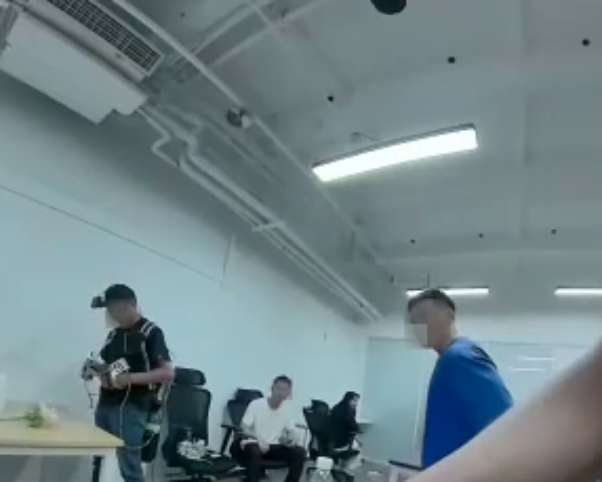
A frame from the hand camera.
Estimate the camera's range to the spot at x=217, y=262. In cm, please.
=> Somewhere near 343.6 cm.
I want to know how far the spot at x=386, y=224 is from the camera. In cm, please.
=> About 508.2 cm from the camera.
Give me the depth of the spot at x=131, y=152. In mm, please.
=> The depth is 2778 mm.
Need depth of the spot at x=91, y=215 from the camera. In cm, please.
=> Depth: 232.5 cm.
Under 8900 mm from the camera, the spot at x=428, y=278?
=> yep
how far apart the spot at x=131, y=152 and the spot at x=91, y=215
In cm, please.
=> Somewhere around 76.3 cm.
